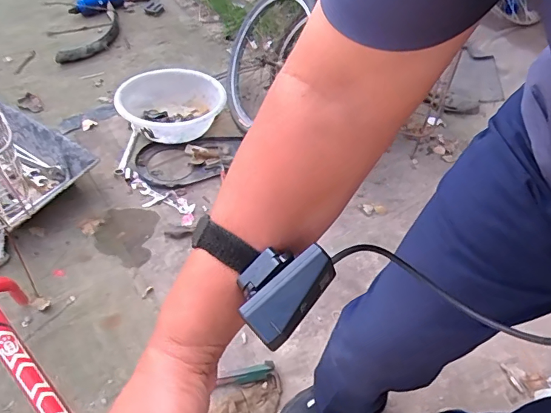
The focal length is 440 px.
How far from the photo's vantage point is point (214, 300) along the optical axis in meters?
0.295

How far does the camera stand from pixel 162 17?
1.828m

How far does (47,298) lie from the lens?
39.12 inches

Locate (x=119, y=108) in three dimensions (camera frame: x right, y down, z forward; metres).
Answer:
(-0.464, -0.293, 1.298)

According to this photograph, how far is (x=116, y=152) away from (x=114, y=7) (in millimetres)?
778

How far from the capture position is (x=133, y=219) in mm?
1176

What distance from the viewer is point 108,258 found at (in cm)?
108.7

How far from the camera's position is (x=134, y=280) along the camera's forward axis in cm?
105.5

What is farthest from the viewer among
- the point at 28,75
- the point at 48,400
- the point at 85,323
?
the point at 28,75

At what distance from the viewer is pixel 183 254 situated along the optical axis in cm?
110.6

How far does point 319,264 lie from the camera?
11.22 inches

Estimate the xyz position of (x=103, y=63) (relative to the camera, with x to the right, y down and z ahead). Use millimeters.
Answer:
(-630, -527, 1600)

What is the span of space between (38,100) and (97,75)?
0.245 metres

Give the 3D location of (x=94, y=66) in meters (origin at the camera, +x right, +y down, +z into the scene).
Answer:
(-0.656, -0.507, 1.582)

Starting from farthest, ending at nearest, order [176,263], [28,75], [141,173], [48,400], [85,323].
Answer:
[28,75]
[141,173]
[176,263]
[85,323]
[48,400]

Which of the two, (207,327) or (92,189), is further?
(92,189)

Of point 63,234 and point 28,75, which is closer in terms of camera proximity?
point 63,234

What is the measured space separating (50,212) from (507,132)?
105.5cm

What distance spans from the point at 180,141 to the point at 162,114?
6.52 inches

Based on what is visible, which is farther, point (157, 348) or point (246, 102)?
point (246, 102)

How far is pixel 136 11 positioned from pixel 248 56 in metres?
0.532

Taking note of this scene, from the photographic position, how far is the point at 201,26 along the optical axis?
6.009 ft

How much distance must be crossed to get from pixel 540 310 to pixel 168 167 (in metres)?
1.082
